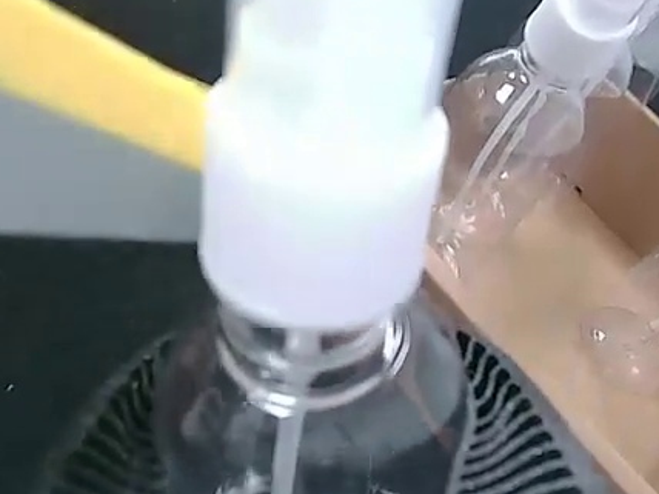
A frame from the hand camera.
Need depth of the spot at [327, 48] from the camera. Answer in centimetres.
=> Somewhere near 6.6 centimetres.
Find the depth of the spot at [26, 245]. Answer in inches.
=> The depth is 9.1 inches.
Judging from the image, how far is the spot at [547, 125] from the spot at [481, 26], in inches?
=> Estimated: 8.5 inches.
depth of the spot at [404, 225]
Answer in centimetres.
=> That's 8.0 centimetres.
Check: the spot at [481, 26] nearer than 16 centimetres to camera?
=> no
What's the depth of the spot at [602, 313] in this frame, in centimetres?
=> Close to 28.0 centimetres.
